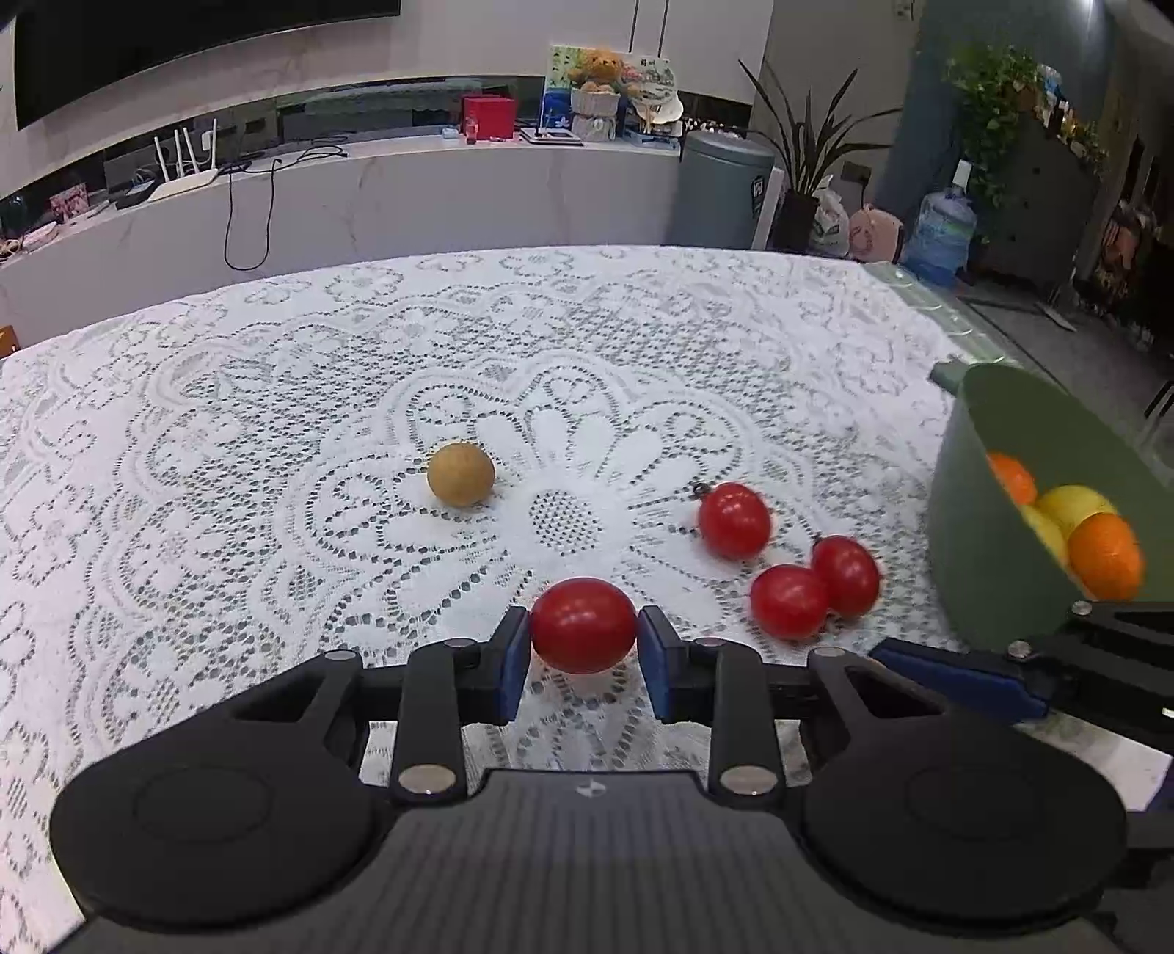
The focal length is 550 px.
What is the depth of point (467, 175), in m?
1.23
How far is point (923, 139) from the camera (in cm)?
172.6
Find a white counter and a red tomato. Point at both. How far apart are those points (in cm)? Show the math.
White counter: at (367, 199), depth ≈ 118.1 cm
Red tomato: at (584, 624), depth ≈ 14.4 cm
Gap in the image plane ≈ 96.6 cm
Depth gap = 118.1 − 14.4 = 103.7 cm
Distance = √(gap in the image plane² + depth gap²) = √(96.6² + 103.7²) = 141.7 cm
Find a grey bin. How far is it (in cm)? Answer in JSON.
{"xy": [723, 188], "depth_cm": 125.2}
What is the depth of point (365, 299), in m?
0.35
